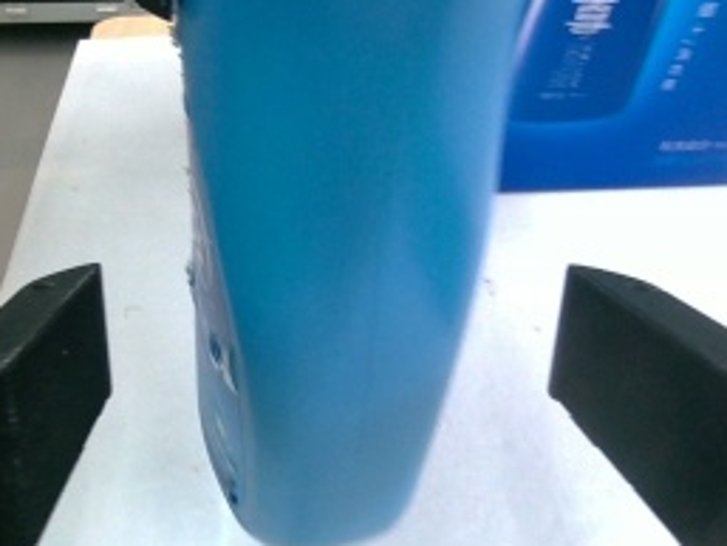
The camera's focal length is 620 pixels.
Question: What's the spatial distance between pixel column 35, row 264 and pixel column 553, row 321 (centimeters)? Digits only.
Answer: 23.7

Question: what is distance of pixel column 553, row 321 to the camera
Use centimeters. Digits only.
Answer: 28.1

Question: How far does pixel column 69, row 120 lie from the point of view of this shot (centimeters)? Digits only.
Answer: 35.9

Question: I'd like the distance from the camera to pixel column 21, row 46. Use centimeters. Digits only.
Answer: 170.4

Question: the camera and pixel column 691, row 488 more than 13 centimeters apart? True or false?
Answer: False

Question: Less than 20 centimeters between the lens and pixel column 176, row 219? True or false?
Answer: False

